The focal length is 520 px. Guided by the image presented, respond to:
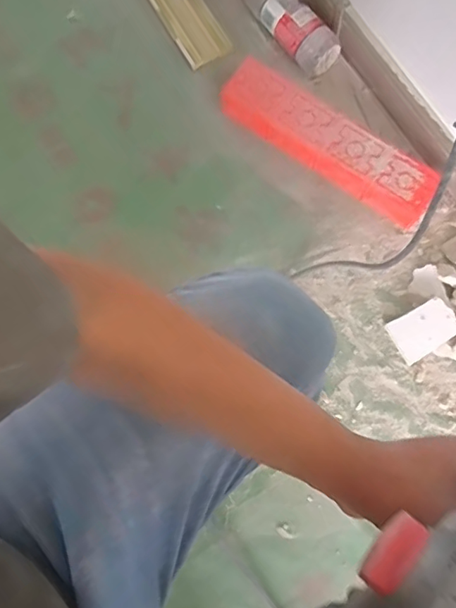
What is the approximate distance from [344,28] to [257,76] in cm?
14.9

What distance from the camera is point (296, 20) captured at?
2.528 ft

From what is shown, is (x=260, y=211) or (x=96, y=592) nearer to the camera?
(x=96, y=592)

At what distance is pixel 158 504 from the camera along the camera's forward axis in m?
0.399

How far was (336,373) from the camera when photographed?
74.7 cm

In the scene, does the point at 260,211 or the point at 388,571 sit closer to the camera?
the point at 388,571

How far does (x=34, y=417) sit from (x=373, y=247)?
54.7 cm

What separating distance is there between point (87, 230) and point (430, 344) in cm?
52.1

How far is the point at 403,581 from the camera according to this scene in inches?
9.42

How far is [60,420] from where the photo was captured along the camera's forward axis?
1.303 feet

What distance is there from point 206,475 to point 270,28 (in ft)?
2.274

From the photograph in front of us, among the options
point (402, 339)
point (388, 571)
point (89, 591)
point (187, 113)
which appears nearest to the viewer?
point (388, 571)

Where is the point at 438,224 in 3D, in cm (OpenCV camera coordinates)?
(31.2, -11.7, 77.5)

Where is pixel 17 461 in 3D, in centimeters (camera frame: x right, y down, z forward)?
(-16.5, 12.4, 40.7)

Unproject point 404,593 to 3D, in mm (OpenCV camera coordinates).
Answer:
(81, 133, 235)

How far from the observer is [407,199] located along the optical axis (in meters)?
0.744

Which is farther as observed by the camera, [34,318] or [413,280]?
[413,280]

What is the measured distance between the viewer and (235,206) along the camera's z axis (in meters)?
0.790

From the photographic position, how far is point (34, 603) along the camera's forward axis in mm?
285

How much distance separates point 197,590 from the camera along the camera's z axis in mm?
705

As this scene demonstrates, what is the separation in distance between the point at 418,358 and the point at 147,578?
19.39 inches

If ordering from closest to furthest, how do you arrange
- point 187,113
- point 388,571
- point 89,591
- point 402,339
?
point 388,571 < point 89,591 < point 402,339 < point 187,113

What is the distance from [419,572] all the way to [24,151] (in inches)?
31.77
